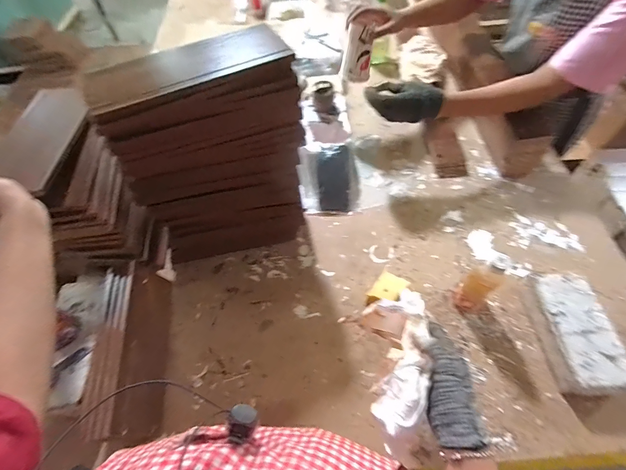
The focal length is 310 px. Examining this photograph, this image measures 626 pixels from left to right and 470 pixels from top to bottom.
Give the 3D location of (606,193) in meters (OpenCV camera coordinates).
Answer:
(1.384, -0.196, 1.480)

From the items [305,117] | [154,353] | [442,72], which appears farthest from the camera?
[442,72]

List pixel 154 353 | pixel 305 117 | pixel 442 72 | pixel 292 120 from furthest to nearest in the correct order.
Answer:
pixel 442 72 > pixel 305 117 > pixel 154 353 > pixel 292 120

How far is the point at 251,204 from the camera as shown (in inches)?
25.93

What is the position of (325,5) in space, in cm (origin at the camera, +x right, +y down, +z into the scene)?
(5.7, -105.7, 145.0)

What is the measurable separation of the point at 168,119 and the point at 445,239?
0.62m

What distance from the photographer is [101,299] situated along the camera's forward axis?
60.1 cm

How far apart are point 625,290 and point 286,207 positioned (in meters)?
0.72

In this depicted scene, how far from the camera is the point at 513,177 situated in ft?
2.73

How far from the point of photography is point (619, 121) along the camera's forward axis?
1668 millimetres

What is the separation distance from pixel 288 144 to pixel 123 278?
1.369 ft

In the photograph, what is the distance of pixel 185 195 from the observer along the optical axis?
1.972 ft

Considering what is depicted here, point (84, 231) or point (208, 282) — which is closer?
point (84, 231)

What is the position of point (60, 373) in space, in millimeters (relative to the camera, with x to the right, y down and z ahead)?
(-431, 237, 536)

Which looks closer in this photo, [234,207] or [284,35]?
[234,207]

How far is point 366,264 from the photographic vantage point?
0.73m

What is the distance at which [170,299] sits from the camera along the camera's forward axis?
68.7 cm

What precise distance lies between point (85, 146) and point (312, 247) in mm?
498

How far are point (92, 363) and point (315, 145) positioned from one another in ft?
2.21

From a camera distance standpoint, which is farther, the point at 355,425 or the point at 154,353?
the point at 154,353

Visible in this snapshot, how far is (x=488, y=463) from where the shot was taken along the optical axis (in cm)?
33.6

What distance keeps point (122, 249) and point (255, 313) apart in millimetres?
305

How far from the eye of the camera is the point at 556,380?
57.1cm
